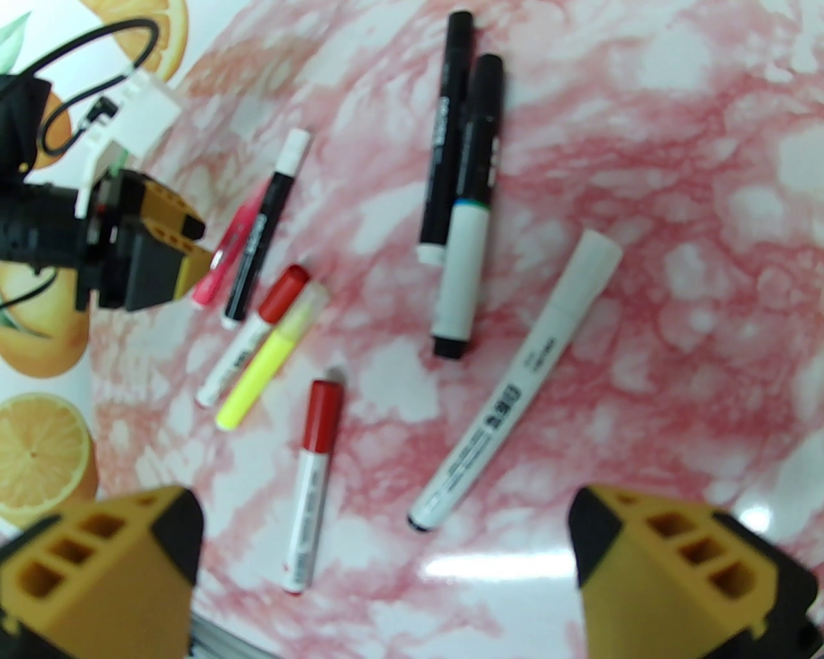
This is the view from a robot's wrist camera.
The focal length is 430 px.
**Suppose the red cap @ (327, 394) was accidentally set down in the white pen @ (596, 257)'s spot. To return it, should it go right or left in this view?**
left

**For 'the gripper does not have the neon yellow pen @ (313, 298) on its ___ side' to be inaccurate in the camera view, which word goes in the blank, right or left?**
left

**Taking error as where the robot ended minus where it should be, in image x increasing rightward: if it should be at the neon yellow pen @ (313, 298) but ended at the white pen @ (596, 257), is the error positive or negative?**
positive

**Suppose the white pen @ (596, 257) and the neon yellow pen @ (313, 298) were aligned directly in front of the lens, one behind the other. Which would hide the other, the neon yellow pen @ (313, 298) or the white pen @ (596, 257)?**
the white pen

